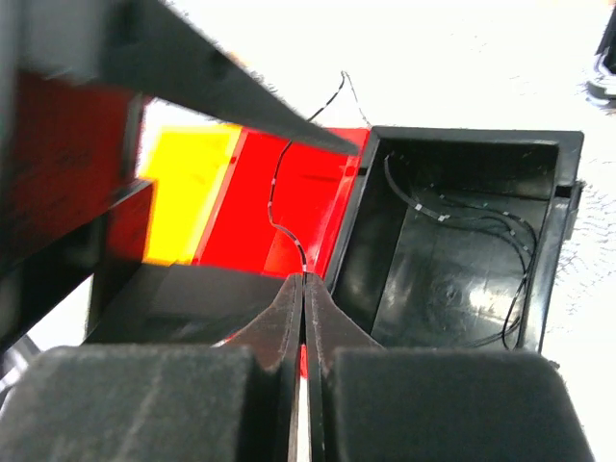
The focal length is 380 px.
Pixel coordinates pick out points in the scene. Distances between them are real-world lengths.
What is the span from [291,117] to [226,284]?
3.04 inches

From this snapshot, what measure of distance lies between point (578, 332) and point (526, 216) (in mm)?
80

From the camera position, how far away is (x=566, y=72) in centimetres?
27.7

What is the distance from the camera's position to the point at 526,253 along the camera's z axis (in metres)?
0.25

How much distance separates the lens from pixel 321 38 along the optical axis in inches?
16.56

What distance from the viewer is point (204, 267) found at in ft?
0.57

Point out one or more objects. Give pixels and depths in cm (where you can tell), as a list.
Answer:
- red bin (242, 192): 32.1 cm
- black bin (568, 221)

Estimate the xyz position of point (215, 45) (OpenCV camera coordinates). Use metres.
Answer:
(-0.023, -0.048, 0.095)

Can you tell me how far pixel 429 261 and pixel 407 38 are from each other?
22.2 cm

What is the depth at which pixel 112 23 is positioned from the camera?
0.07 meters

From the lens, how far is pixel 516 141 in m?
0.20

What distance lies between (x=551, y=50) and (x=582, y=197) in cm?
12.4

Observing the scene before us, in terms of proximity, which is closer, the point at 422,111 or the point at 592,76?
the point at 592,76

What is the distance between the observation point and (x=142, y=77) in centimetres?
7.8

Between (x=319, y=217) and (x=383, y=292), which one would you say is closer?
(x=383, y=292)

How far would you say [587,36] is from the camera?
27.8 centimetres

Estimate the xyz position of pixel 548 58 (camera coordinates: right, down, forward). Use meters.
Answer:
(0.184, -0.136, 0.287)

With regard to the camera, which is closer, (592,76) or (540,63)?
(592,76)
